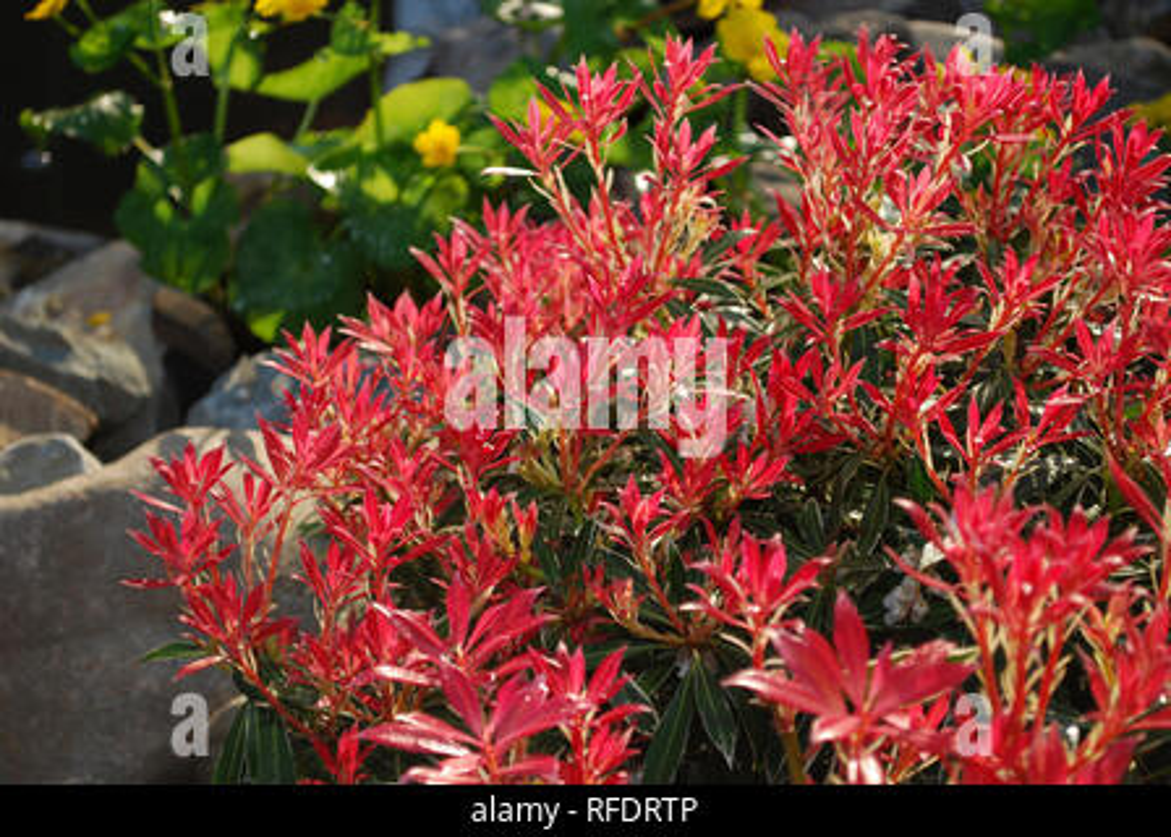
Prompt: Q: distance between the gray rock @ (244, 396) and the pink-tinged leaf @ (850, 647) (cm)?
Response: 87.2

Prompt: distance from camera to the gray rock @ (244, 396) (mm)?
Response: 1463

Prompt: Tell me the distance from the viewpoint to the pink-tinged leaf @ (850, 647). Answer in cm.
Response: 68.7

